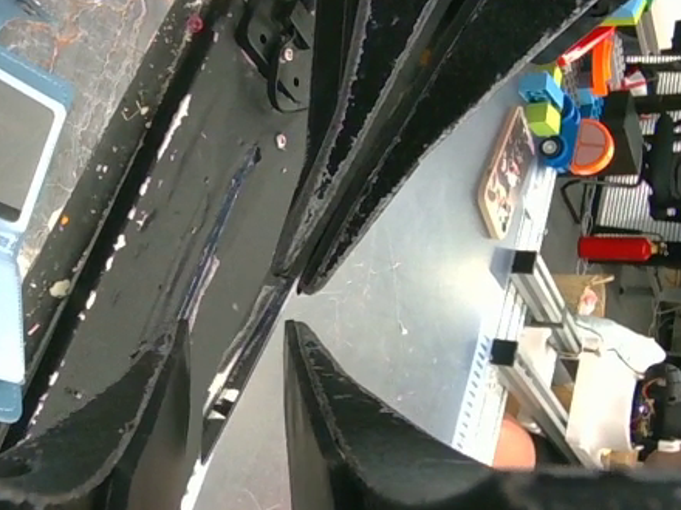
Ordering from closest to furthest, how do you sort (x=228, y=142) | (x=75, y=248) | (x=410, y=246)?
1. (x=75, y=248)
2. (x=228, y=142)
3. (x=410, y=246)

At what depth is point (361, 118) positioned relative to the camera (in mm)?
123

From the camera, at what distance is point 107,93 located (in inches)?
12.56

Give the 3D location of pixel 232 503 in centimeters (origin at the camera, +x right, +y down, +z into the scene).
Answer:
(-6.8, 15.4, 41.1)

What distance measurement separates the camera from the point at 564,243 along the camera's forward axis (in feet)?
12.31

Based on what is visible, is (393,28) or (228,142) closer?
(393,28)

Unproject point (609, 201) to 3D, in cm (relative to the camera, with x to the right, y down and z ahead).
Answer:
(148.8, -30.4, 401.7)

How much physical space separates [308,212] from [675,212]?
4.17 metres

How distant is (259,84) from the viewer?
1.353 feet

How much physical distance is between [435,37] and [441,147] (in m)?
0.53

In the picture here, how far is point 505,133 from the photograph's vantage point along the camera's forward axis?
2.468 ft

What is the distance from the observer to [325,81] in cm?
15.8

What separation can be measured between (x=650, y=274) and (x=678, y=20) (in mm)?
3097

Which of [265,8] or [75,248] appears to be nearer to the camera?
[75,248]

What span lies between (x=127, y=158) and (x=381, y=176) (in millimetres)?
240

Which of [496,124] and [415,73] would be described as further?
[496,124]

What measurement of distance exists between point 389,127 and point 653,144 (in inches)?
164.89

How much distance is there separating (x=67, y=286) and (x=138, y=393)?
0.788ft

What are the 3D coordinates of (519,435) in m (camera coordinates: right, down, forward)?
(0.211, 0.218, 0.850)

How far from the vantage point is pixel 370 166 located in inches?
5.04

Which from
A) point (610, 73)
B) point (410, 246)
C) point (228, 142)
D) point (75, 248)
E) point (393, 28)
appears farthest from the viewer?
point (610, 73)

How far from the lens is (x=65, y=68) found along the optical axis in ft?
0.98

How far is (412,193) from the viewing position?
1.938 feet
